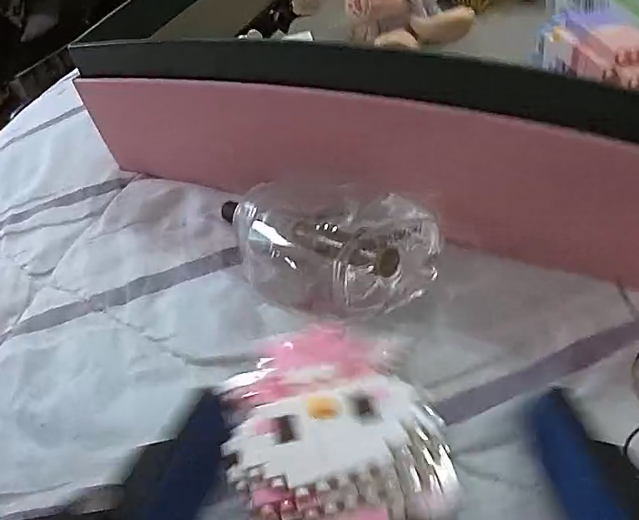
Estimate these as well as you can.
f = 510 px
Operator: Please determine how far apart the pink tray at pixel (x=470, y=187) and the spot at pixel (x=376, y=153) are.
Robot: 2.5cm
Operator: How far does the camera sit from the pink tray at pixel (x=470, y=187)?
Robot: 12.3cm
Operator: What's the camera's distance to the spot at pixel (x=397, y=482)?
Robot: 8.7cm
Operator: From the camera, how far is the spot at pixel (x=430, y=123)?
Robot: 11.4cm
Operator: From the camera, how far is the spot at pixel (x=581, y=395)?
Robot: 10.7cm
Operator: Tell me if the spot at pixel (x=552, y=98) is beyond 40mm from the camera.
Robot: yes
